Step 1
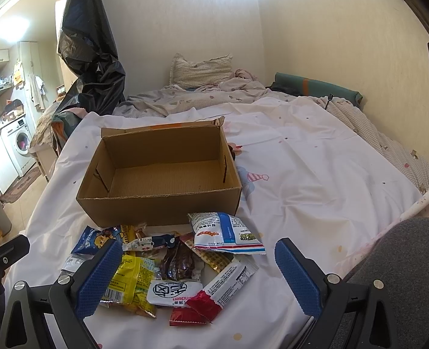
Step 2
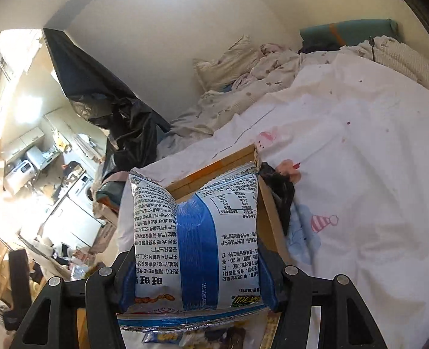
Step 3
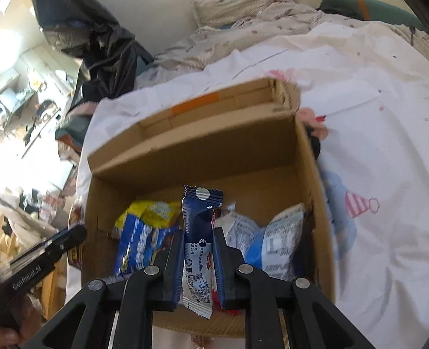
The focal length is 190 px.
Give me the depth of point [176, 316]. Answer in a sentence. The camera sees point [176, 316] at a depth of 5.7 inches.
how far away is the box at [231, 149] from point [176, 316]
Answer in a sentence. The vector from point [176, 316] to the box at [231, 149] has a length of 7.4 inches.
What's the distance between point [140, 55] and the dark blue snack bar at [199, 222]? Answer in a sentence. As the crow flies, point [140, 55] to the dark blue snack bar at [199, 222] is 53.8 inches.
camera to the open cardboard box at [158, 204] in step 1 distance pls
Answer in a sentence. The distance between the lens and the open cardboard box at [158, 204] in step 1 is 11.0 inches.
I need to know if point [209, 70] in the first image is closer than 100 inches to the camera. yes
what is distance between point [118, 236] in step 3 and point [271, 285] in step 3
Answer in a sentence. The segment joining point [118, 236] in step 3 and point [271, 285] in step 3 has a length of 9.1 inches.
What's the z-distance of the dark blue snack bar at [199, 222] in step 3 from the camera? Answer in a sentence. The dark blue snack bar at [199, 222] in step 3 is at a depth of 4.7 inches.
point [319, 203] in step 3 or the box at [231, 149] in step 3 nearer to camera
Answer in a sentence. Looking at point [319, 203] in step 3 and the box at [231, 149] in step 3, what sits nearer the lens is point [319, 203] in step 3.
